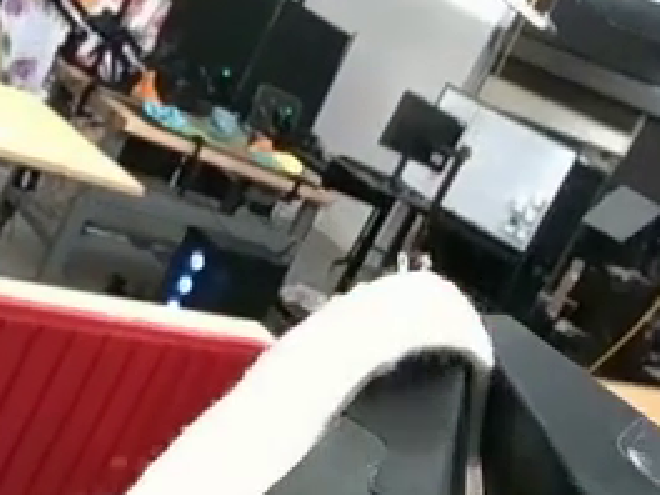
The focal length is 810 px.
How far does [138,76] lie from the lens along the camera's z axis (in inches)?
123.51

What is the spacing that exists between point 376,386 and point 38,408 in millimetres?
654

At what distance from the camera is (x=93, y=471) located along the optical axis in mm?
743

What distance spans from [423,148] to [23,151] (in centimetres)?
220.6

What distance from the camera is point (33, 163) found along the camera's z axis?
2007 millimetres

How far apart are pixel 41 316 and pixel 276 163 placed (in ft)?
8.736

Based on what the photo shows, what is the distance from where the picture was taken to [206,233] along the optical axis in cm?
317.8

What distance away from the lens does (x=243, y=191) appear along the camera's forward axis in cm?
323.2

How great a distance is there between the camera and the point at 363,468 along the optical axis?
0.217 ft

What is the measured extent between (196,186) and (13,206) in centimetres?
68.4

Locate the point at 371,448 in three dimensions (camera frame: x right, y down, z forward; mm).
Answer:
(4, 17, 69)

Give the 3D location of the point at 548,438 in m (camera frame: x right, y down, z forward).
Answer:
(0.019, 0.017, 0.070)

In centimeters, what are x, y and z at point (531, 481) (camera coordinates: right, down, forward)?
(1.9, 2.2, 7.5)

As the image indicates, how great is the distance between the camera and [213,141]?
308.3 centimetres

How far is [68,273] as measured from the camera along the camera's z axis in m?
3.034

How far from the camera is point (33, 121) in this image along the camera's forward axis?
2.324 metres
